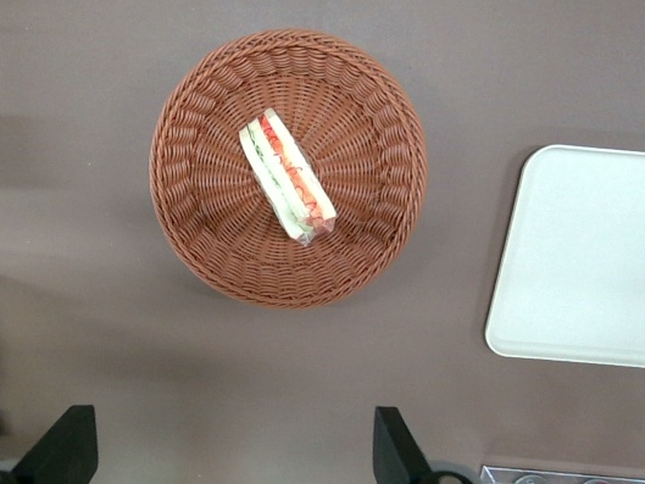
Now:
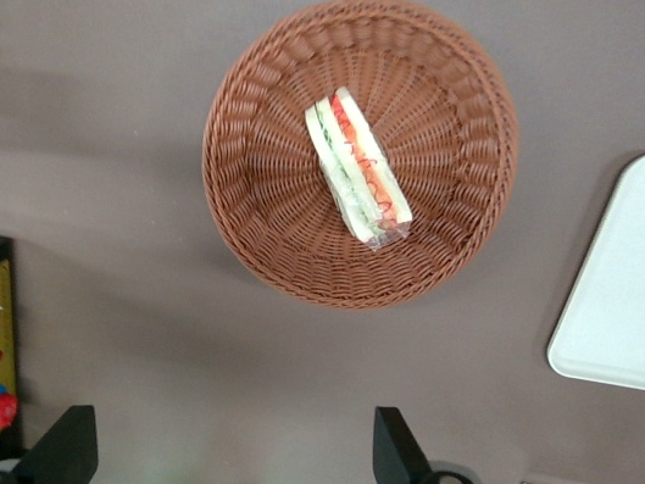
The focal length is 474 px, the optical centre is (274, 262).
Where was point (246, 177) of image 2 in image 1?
[193, 195]
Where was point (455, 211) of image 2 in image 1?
[383, 211]
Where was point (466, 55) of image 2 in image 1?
[370, 73]
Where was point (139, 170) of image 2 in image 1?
[95, 197]
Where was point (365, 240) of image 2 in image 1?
[296, 237]
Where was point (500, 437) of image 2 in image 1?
[455, 422]
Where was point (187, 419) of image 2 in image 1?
[158, 435]
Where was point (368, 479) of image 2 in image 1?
[338, 478]
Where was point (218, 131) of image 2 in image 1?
[162, 154]
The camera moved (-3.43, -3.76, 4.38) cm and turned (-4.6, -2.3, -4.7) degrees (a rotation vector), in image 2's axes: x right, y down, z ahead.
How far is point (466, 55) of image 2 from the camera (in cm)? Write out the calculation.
Match in image 1: (370, 73)
Lens distortion: small
With the camera's turn undone = (370, 73) rotated by (4.6, 2.3, 4.7) degrees = (411, 35)
Shift in x = 411 − 466 = -55 px
Pixels from centre = 411 − 274 = 137 px
Depth = (focal length × move right − pixels from centre × move ahead) ÷ shift = (474 × (-3.43) − 137 × 4.38) ÷ (-55) = (-1625.82 − 600.06) ÷ (-55) = -2225.88 ÷ (-55) = 40.5 cm
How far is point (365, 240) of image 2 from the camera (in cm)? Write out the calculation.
Match in image 1: (296, 237)
Lens distortion: small
With the camera's turn undone = (296, 237) rotated by (4.6, 2.3, 4.7) degrees = (319, 201)
Shift in x = 319 − 365 = -46 px
Pixels from centre = 319 − 274 = 45 px
Depth = (focal length × move right − pixels from centre × move ahead) ÷ shift = (474 × (-3.43) − 45 × 4.38) ÷ (-46) = (-1625.82 − 197.1) ÷ (-46) = -1822.92 ÷ (-46) = 39.6 cm
